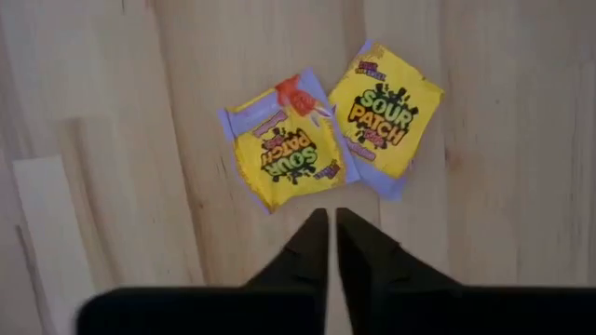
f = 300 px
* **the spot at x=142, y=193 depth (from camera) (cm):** 22
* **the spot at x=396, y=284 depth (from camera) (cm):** 6
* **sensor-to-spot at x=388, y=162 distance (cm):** 20
